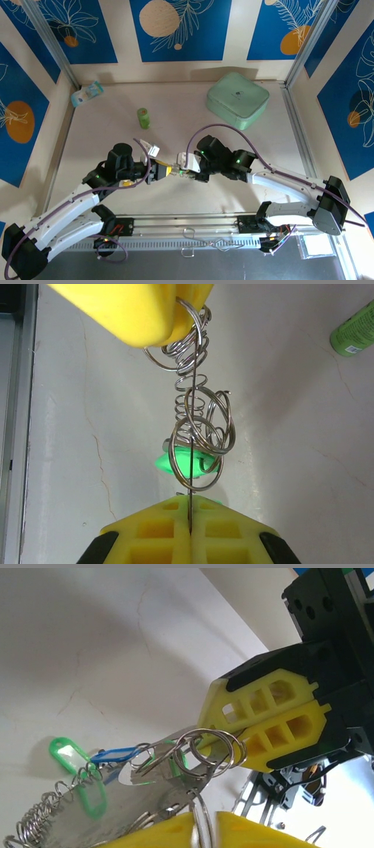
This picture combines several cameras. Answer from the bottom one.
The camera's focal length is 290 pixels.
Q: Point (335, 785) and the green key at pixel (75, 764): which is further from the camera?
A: point (335, 785)
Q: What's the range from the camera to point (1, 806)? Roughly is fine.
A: approximately 22 centimetres
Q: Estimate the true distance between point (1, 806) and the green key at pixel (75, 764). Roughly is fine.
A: approximately 7 centimetres
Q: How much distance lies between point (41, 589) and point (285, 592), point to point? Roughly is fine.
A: approximately 31 centimetres
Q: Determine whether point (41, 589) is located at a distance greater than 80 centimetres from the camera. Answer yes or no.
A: no
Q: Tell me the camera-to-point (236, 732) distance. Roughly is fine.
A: approximately 14 centimetres
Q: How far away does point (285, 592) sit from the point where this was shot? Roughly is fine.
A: approximately 15 centimetres
